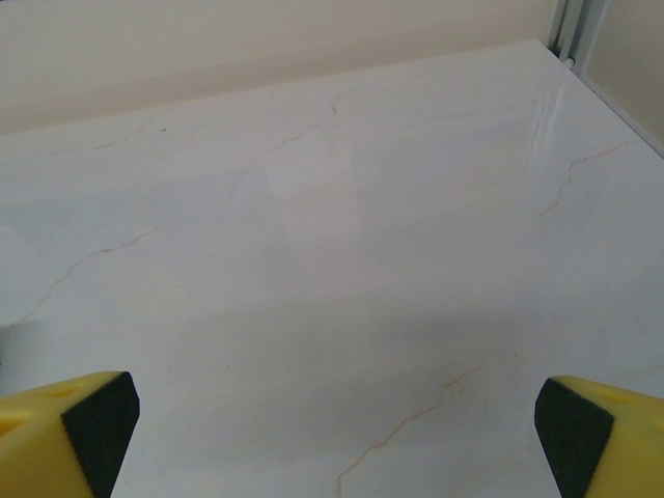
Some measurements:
1. i need the depth for the spot at column 404, row 22
Report lengths in mm.
roughly 454 mm
2. which is deeper the spot at column 510, row 346 or the spot at column 418, row 27
the spot at column 418, row 27
3. Estimate depth: the spot at column 238, row 135. Report lengths in mm.
roughly 414 mm
4. Check if the spot at column 169, row 288 is closer to camera than the spot at column 445, row 399. Answer yes or no.
no
5. What distance separates the spot at column 454, row 334 from the camera in mm?
roughly 239 mm
